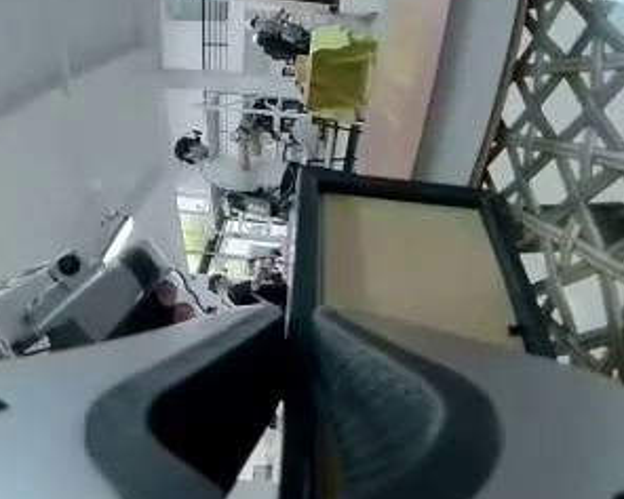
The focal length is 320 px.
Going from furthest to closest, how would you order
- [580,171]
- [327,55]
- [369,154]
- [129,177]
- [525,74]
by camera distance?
[129,177] > [327,55] > [369,154] > [525,74] > [580,171]

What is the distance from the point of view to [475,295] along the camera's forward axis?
0.140 m

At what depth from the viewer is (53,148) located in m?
2.042

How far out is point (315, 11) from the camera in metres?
4.199

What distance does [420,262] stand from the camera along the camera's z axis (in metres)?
0.144

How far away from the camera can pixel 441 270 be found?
14.3 centimetres

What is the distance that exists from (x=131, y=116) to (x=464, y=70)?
3936mm

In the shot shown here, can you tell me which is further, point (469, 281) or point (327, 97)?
point (327, 97)

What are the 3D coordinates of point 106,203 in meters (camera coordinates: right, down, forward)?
(-2.169, -0.382, 3.000)

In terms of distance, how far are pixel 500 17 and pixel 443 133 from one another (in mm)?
70

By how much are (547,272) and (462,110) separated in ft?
0.314

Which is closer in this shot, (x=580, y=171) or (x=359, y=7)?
(x=580, y=171)

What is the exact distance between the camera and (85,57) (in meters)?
2.218

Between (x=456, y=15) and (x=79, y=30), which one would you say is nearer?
(x=456, y=15)

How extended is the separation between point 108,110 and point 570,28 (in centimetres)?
361.3

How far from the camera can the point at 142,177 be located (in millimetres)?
3685

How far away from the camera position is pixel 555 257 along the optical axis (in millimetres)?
138

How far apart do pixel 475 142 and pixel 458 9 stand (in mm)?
77

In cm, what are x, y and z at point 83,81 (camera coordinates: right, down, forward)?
(-205.1, -135.9, 213.8)

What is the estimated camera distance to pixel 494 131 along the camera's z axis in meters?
0.163

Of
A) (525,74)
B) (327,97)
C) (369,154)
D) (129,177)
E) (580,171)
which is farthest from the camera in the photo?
(129,177)

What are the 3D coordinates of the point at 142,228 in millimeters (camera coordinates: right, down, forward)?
(-2163, -181, 3821)

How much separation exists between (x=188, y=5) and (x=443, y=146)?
958.2 centimetres
